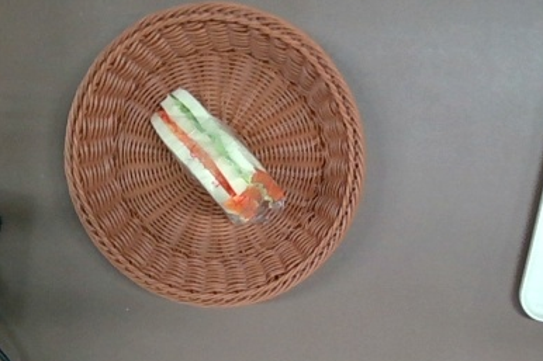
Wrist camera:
Is the round orange-brown wicker basket @ (109, 212) most distant from the right or left edge of the photo?
right
If this photo were rotated 180 degrees, which side would the round orange-brown wicker basket @ (109, 212) be on, right or left?
right
